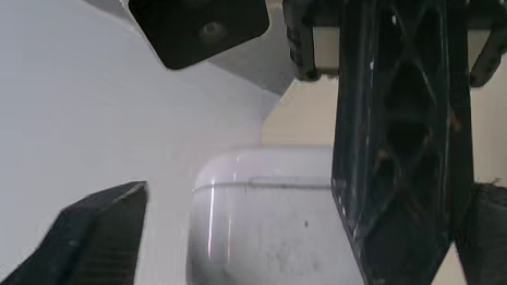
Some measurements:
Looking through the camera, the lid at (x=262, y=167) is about 8.9 cm away.
